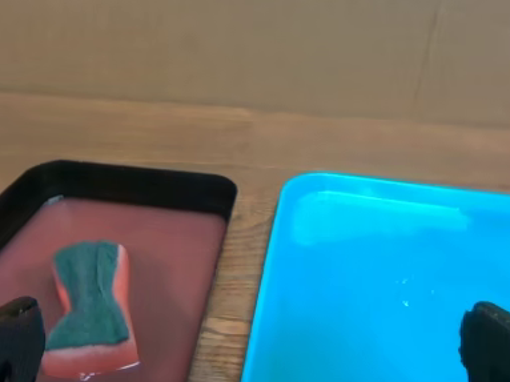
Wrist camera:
Question: Fingers closer to the tray @ column 393, row 252 or the sponge @ column 91, row 348?
Answer: The sponge.

